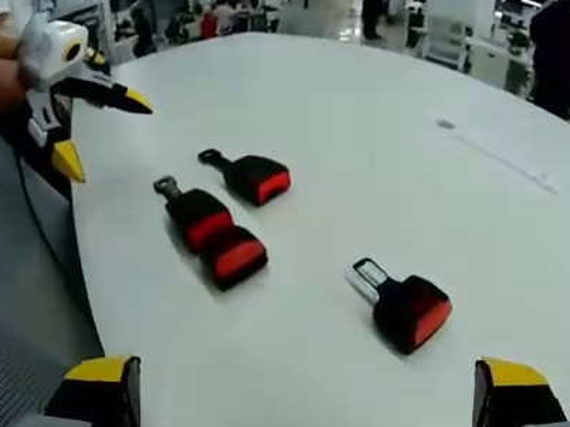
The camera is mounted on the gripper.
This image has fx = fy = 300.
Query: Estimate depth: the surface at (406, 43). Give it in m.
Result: 3.99
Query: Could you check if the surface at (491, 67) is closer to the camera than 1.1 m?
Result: no
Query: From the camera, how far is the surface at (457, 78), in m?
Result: 0.82
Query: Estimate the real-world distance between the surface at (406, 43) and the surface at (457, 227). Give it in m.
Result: 4.92
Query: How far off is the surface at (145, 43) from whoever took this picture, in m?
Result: 3.99
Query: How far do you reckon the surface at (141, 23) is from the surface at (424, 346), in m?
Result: 5.73
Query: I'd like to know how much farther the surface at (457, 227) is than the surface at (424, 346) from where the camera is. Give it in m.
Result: 0.10
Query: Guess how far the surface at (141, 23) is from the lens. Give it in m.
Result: 4.01
